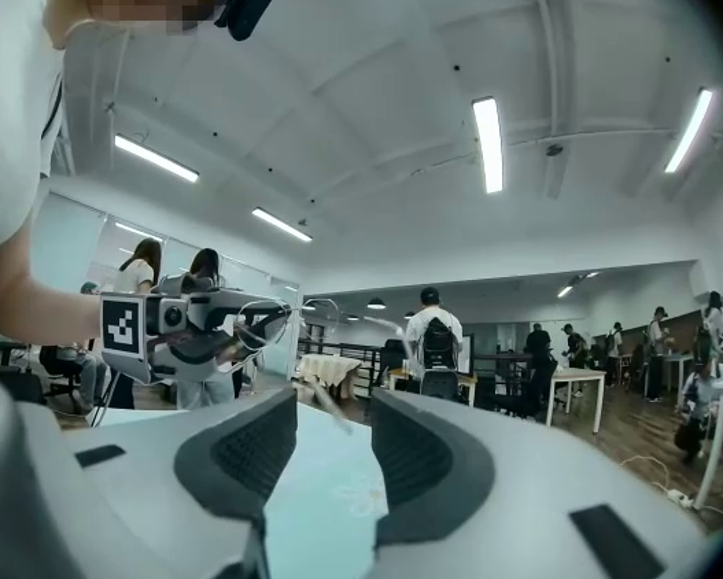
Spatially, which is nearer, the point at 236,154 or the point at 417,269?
the point at 236,154

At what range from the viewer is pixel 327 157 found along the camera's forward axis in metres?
2.998

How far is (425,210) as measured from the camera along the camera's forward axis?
4093mm

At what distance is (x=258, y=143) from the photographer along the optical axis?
2608 millimetres

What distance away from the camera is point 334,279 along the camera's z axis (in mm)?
5161

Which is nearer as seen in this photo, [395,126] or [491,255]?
[395,126]

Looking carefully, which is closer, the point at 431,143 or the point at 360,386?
the point at 431,143

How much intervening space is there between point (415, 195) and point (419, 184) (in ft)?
0.943

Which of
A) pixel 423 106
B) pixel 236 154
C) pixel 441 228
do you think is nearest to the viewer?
pixel 423 106

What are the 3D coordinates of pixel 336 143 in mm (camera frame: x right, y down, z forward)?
(-315, -2213, 2742)

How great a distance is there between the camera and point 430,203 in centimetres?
391.2

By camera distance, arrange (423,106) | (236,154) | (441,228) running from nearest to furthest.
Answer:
(423,106), (236,154), (441,228)

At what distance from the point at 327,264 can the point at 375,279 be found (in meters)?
1.622

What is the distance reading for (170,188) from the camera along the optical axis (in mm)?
2913

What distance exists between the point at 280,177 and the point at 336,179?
1.057 meters

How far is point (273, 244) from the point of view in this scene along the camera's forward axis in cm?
511.6

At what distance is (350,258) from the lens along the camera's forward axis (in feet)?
16.435

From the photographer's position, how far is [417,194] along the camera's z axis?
3689 millimetres

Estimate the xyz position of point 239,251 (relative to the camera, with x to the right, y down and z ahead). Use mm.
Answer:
(-2840, -904, 4291)

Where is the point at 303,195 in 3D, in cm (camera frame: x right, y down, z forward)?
(-113.8, -193.5, 390.1)

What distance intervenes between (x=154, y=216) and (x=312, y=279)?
4.094 m

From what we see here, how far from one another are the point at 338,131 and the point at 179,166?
225.2cm

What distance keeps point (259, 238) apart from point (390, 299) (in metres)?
3.919
